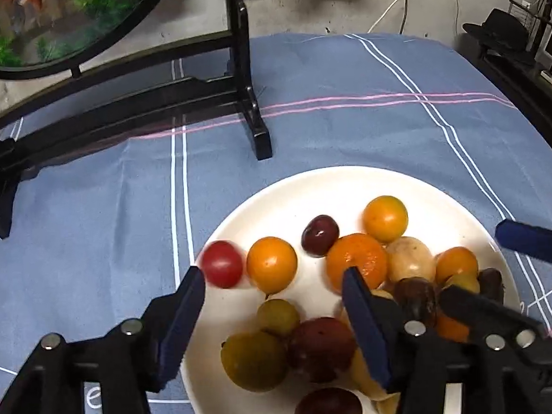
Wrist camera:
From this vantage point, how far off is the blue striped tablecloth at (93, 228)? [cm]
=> about 23.8 cm
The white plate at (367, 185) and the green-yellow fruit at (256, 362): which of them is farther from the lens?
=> the white plate
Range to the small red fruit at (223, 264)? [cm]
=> about 17.9 cm
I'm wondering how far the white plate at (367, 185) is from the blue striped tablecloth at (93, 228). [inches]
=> about 10.0 in
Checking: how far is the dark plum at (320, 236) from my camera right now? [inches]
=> about 8.1 in
